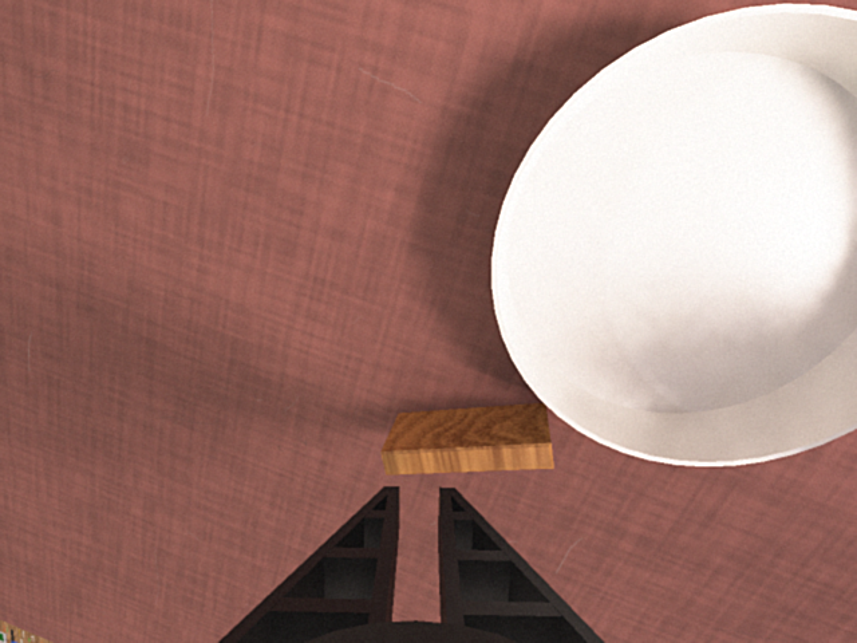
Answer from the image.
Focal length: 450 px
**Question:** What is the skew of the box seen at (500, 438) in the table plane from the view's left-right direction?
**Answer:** 10 degrees

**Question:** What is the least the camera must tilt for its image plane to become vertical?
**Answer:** 69 degrees

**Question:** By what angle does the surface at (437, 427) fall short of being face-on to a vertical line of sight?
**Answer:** 90 degrees

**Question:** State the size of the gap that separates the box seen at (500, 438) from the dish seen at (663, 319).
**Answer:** 0.9cm

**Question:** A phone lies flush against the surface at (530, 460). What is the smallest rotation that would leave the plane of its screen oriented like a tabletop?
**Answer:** 0 degrees

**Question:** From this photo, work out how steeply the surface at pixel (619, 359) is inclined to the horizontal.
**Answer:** 0 degrees

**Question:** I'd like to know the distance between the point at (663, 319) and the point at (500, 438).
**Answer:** 6.4cm

